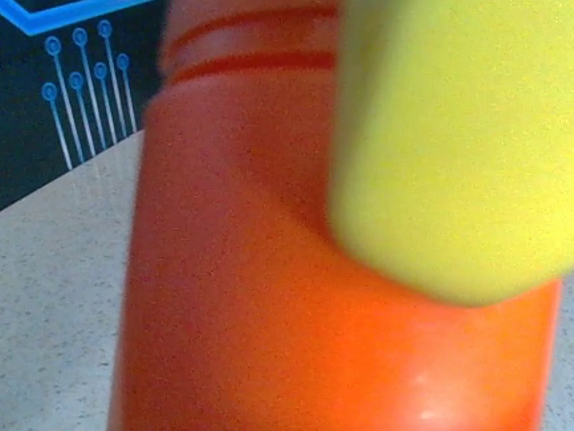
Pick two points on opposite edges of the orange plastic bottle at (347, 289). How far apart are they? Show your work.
Physical size ≈ 4.1 cm
Opposite edges: (131, 262), (553, 315)
Size in pixels = √((553 - 131)² + (315 - 262)²) = 425 px
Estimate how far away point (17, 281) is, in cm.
41.3
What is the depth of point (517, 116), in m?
0.030
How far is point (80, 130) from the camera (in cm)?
55.7
